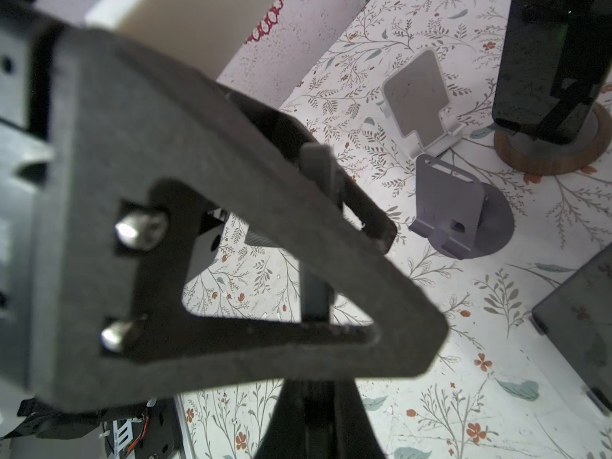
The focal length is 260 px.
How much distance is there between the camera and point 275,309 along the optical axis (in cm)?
35.5

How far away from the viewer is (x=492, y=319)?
0.23 metres

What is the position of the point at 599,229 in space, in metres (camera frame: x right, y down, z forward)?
(0.253, 0.000, 0.212)

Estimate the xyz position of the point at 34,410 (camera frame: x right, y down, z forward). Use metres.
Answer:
(-0.261, 0.163, 0.275)

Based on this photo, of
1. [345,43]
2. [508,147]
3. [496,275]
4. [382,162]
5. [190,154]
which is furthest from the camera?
[345,43]

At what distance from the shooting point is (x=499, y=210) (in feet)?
0.84

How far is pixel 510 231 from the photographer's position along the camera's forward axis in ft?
0.81

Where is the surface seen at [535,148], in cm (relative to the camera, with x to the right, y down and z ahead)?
(23.2, -7.6, 25.0)

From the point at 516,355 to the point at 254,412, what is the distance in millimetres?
275

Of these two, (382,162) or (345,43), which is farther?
(345,43)

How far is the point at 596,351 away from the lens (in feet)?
0.50

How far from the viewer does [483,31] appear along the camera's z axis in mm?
351

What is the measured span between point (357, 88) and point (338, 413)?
46.6 cm

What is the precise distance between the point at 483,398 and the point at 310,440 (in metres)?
0.22

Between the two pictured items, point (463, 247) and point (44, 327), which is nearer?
point (44, 327)

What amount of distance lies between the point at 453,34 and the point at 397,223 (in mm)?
297

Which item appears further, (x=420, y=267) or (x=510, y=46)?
(x=420, y=267)

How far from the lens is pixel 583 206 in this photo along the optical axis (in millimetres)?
223

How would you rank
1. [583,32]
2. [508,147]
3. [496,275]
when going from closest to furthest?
1. [583,32]
2. [496,275]
3. [508,147]

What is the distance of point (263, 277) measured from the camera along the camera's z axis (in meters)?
0.39

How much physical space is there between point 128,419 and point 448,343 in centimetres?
45.5

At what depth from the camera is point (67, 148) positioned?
40 millimetres

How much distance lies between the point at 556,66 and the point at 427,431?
0.29m
